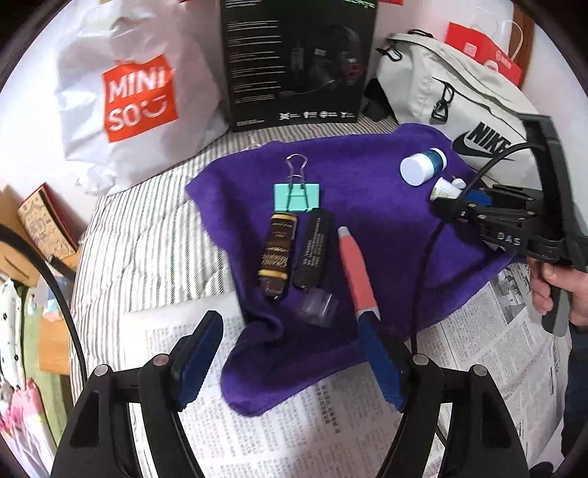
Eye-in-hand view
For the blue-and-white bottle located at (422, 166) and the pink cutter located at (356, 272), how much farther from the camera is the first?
1.8 in.
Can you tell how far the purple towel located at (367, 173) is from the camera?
9.7 in.
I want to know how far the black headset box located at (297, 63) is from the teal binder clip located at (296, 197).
8.0 in.
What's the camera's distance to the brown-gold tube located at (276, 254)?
7.0 in.
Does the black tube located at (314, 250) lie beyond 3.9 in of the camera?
Yep.
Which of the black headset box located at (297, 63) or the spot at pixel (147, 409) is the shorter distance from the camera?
The spot at pixel (147, 409).
